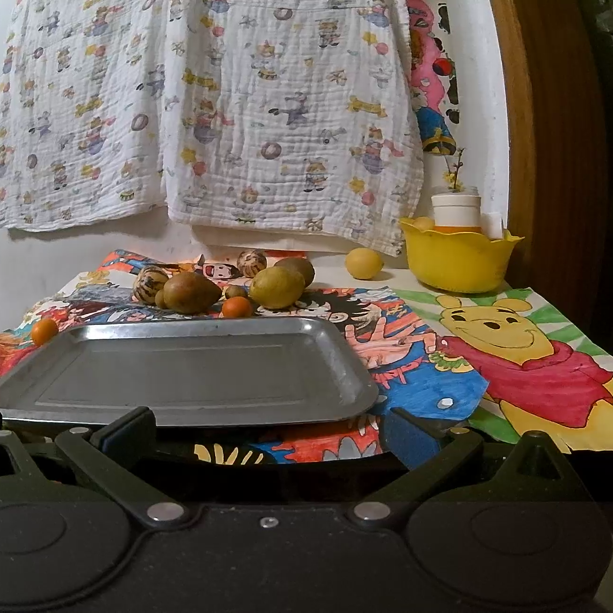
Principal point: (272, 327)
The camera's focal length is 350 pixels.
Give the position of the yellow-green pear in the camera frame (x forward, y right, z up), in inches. (16.6, 0.3, 1.7)
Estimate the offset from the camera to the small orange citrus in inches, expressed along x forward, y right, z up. (15.8, -1.5, 0.8)
